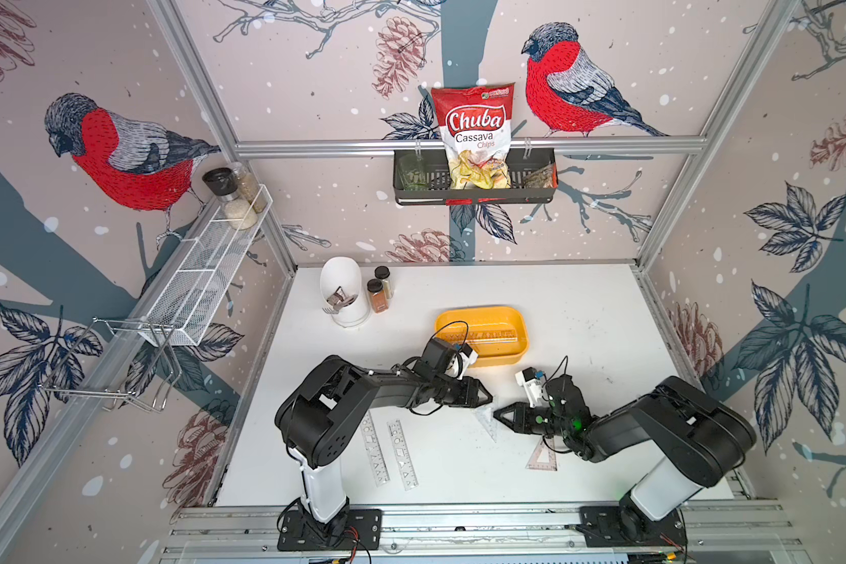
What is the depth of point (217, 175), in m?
0.812
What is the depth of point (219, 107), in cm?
86.4
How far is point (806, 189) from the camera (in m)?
0.697
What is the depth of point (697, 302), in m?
1.018
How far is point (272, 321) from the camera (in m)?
1.155
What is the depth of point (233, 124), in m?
0.908
